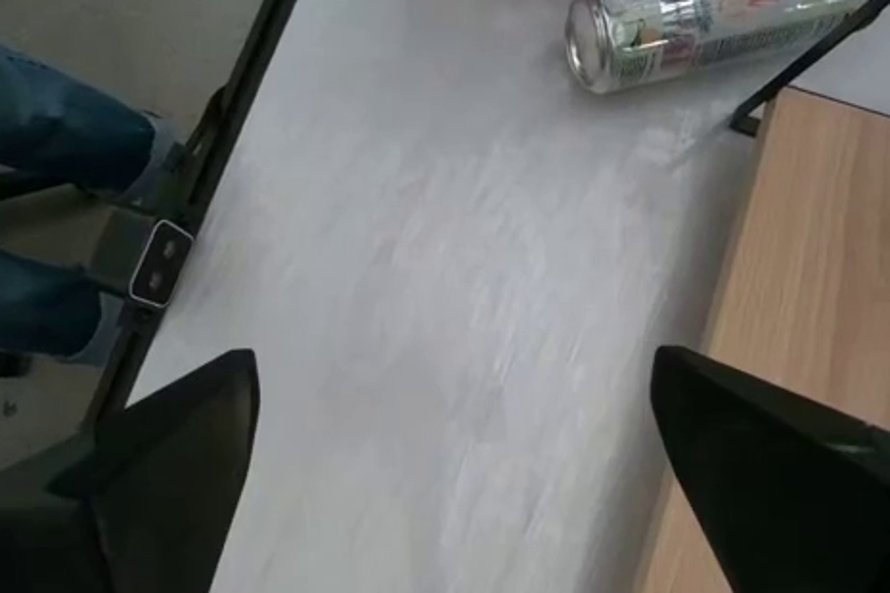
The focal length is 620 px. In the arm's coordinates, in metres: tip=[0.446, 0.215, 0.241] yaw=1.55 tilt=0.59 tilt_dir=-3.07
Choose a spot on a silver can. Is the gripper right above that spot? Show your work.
Silver can: pixel (665, 23)
Spot straight below the gripper: (438, 417)
Offset right in the image ≈ 0.117 m
Offset up in the image ≈ 0.194 m
Image right, in the arm's axes = (cos(yaw), sin(yaw)) = (cos(1.55), sin(1.55)) = (0.021, 1.000)
Image up, in the arm's axes = (-sin(yaw), cos(yaw)) = (-1.000, 0.021)
Move = offset right * image right + offset up * image up = 0.117 * (0.021, 1.000) + 0.194 * (-1.000, 0.021) = (-0.192, 0.121) m
Target = tip + move = (0.446, 0.215) + (-0.192, 0.121) = (0.254, 0.336) m
Distance to move = sqrt((-0.192)^2 + 0.121^2) = 0.227 m
Lined up (within 0.02 m)? 0.227 >= 0.02, so no
